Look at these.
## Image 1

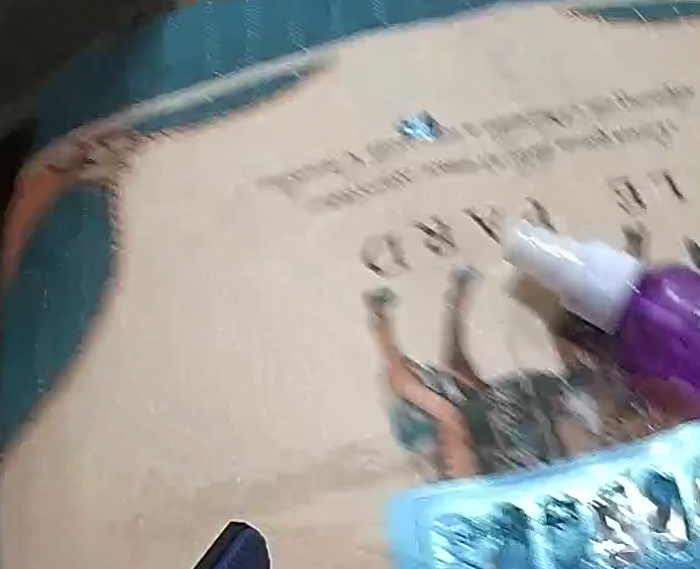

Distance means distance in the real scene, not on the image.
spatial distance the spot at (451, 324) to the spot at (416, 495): 54 mm.
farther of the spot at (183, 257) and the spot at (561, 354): The spot at (183, 257).
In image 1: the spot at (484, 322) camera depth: 182 mm.
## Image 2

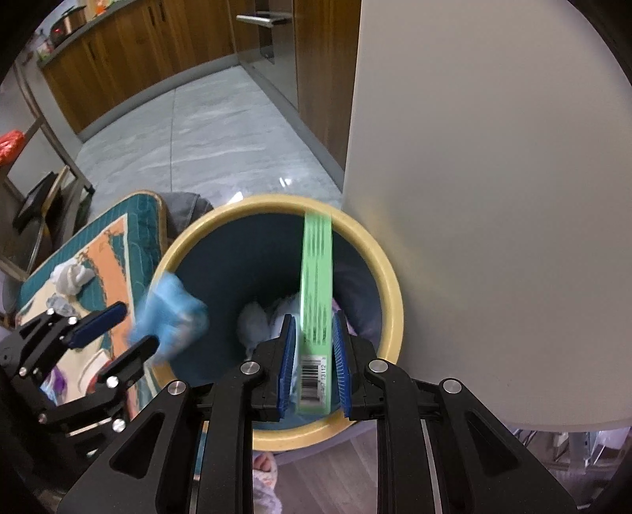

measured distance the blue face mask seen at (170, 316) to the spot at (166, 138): 987 mm.
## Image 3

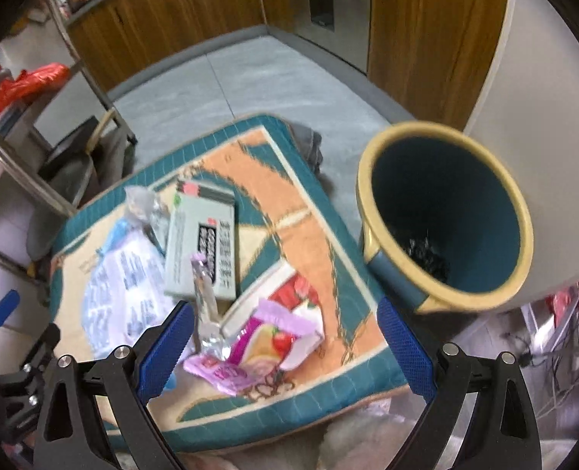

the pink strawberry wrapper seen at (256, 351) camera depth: 147 mm.
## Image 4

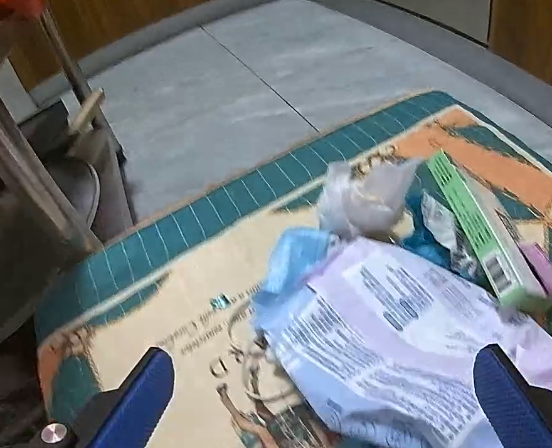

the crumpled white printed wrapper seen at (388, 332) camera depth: 212 mm.
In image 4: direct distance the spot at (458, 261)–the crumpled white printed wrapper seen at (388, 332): 72 mm.
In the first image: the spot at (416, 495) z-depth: 155 mm.
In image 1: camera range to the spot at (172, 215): 229 mm.
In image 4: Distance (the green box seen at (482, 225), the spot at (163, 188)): 687 mm.
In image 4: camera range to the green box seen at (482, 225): 221 mm.
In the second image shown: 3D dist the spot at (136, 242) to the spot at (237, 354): 248 mm.
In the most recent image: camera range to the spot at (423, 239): 250 mm.
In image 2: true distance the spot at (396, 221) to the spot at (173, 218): 373 mm.
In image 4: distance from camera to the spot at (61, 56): 674 mm.
